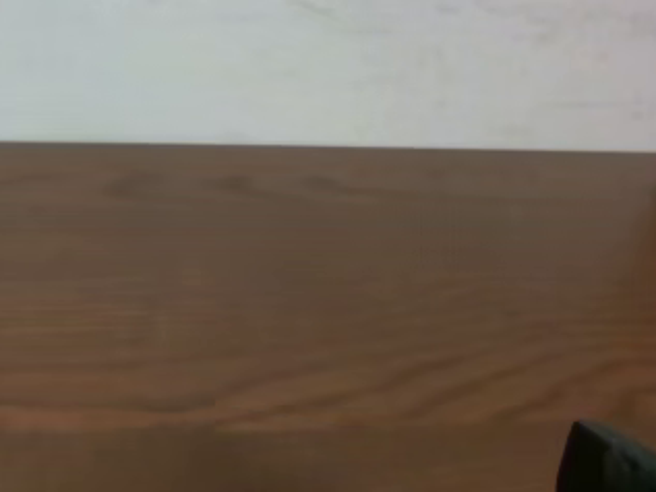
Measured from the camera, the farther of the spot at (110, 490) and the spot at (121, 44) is the spot at (121, 44).
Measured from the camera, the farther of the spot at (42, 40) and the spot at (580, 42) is the spot at (580, 42).
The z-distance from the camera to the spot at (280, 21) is 56.3 centimeters.
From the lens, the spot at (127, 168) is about 53.6 centimeters away.
